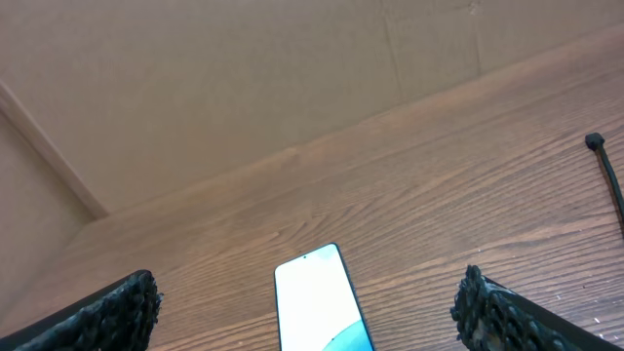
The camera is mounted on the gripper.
finger alignment to the phone near [322, 323] = Right 0 inches, down 6 inches.
forward gap from the jaw tips along the gripper's axis to the phone near [322, 323] = 5 inches.
